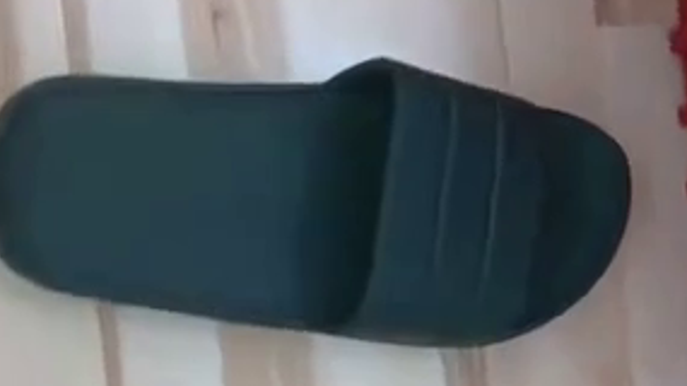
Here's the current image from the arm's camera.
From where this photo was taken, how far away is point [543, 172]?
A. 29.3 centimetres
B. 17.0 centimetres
A.
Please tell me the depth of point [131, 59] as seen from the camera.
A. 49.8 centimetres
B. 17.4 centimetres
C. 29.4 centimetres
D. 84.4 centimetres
C.
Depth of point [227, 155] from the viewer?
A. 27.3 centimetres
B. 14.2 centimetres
A.
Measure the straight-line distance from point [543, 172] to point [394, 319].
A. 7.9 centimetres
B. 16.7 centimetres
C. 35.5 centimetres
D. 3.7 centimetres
A.
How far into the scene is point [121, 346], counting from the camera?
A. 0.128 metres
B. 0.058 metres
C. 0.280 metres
C.
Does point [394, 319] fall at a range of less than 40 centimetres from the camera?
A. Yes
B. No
A.
